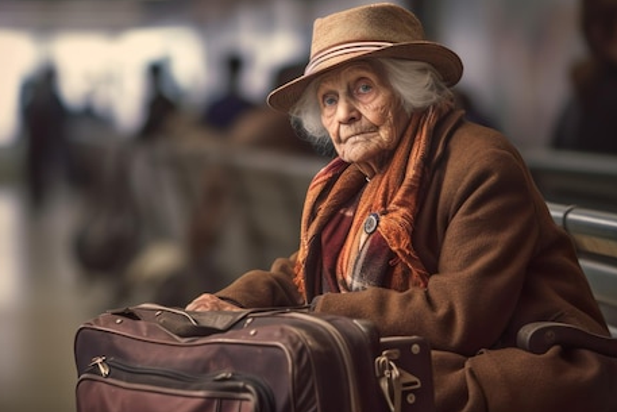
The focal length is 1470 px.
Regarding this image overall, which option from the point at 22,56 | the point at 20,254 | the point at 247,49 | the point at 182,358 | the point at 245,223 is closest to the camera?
the point at 182,358

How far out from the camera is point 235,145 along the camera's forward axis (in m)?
8.17

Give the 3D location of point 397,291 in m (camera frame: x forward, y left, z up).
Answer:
(2.41, -0.15, -0.14)

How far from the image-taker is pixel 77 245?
1116cm

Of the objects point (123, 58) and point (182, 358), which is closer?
point (182, 358)

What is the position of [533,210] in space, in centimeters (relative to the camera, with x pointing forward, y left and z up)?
(235, -36, -1)

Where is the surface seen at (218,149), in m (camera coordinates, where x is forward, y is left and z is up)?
(8.56, 0.53, 0.33)

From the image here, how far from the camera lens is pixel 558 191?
18.5 feet

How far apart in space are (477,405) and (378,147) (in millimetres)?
461

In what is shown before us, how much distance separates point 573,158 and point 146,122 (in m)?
8.22

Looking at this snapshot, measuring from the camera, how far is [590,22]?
5922 mm

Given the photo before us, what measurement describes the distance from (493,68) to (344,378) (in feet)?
32.6

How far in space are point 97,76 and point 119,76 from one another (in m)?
0.70

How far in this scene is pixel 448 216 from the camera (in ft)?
7.79

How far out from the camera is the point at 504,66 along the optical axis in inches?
453

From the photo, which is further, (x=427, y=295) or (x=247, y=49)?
(x=247, y=49)

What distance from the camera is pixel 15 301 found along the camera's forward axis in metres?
9.87

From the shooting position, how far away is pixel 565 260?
2420mm

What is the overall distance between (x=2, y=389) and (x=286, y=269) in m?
4.11

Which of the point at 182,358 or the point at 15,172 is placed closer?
the point at 182,358

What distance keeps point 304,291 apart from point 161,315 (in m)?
0.27

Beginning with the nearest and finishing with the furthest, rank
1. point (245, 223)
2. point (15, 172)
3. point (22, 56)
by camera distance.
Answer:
point (245, 223)
point (15, 172)
point (22, 56)

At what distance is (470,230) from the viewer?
231cm
